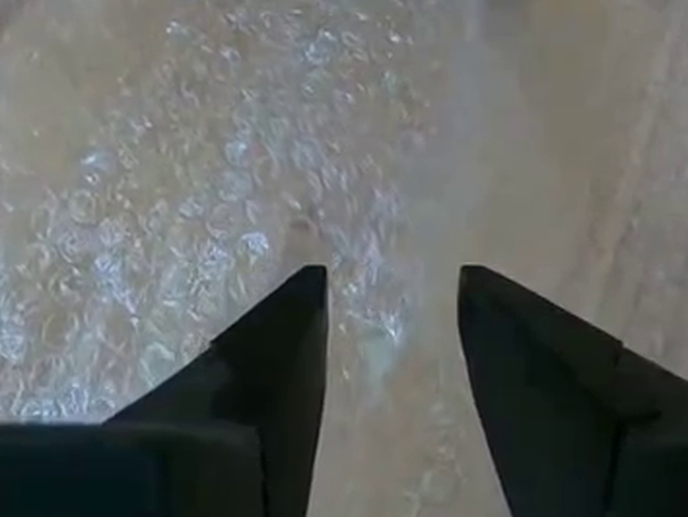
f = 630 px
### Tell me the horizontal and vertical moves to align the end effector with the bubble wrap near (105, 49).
Jog 77mm to the left and 30mm up.

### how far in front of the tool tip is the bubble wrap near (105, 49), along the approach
That'd be 86mm.

